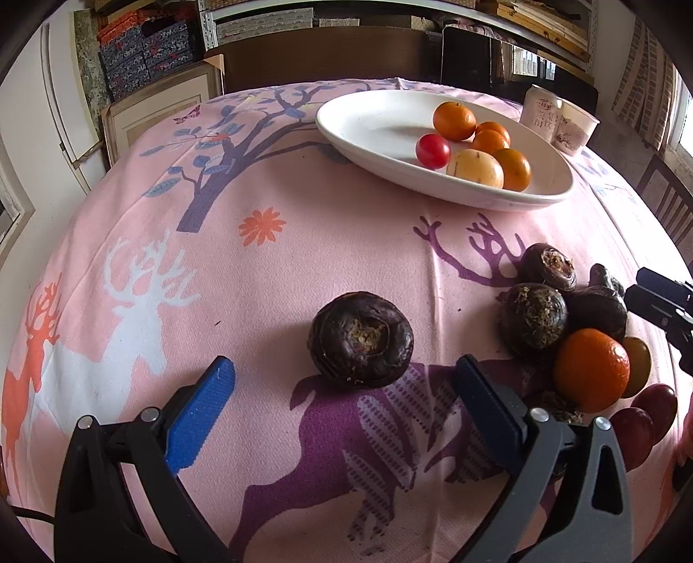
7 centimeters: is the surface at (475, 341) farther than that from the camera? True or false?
True

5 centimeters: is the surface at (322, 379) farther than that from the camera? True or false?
True

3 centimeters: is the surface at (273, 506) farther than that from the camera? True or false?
True

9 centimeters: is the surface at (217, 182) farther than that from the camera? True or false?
True

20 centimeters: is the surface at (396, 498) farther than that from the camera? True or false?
False

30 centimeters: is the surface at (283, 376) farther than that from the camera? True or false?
False

